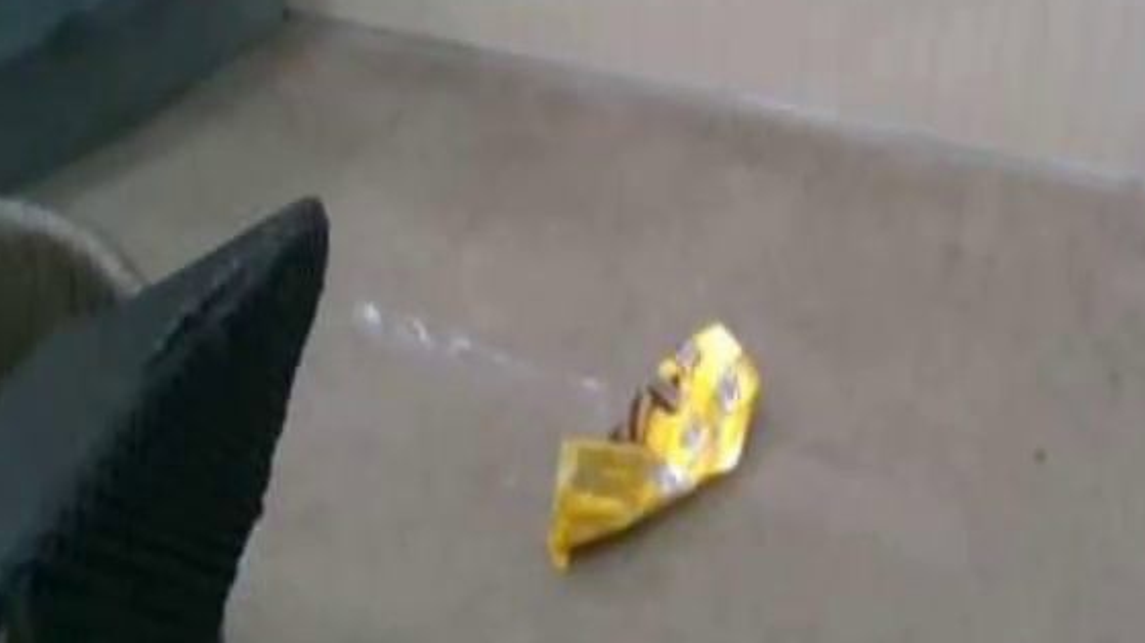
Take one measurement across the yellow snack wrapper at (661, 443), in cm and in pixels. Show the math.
Physical size ≈ 18.8 cm
Edges: (549, 535), (754, 368)
Size in the image = sqrt((754 - 549)^2 + (535 - 368)^2) = 264 px
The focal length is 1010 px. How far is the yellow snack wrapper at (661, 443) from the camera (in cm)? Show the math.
Depth = focal length * physical size / size in the image = 1010 * 18.8 / 264 = 71.9 cm
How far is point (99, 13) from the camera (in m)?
0.947
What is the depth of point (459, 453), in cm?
71.9
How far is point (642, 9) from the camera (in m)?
1.158
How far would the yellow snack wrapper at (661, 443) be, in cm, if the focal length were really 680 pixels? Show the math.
Depth = focal length * physical size / size in the image = 680 * 18.8 / 264 = 48.4 cm
